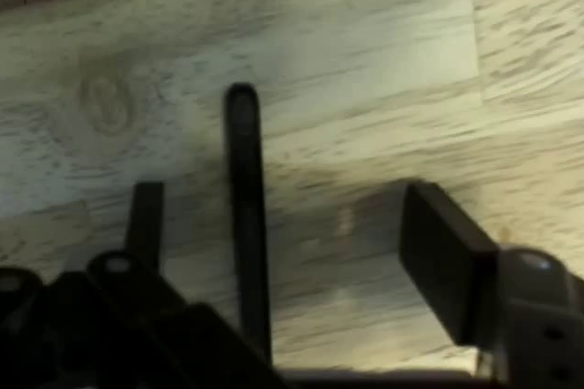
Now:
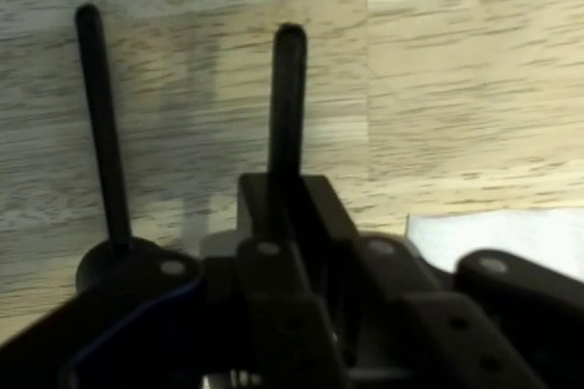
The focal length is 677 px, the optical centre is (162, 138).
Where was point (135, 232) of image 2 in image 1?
out of view
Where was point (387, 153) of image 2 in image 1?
hidden
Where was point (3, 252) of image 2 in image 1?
out of view
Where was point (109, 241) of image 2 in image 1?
out of view
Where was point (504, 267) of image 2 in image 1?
on the gripper
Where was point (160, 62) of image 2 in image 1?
out of view
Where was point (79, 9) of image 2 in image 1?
out of view
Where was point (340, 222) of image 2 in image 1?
on the gripper
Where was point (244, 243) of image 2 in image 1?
on the gripper
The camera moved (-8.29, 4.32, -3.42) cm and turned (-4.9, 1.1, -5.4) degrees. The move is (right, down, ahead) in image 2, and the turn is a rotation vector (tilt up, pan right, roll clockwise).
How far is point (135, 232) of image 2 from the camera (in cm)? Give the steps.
In image 1: out of view, so can't triangulate
Depth: about 22.7 cm
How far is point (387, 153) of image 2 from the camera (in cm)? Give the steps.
In image 1: hidden, so can't triangulate
Depth: about 21.9 cm
